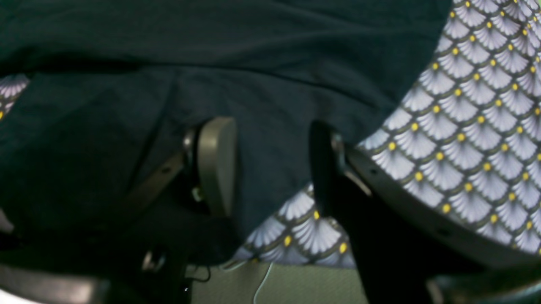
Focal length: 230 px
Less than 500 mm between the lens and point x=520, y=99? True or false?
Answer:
true
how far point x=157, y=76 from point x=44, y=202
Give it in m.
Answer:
Roughly 0.108 m.
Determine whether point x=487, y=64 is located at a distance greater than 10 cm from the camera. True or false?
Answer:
true
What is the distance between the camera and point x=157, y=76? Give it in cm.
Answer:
About 16.8 cm from the camera.
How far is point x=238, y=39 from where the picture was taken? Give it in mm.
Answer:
About 181 mm from the camera.
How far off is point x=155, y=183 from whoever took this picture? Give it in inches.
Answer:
Around 2.9 in.
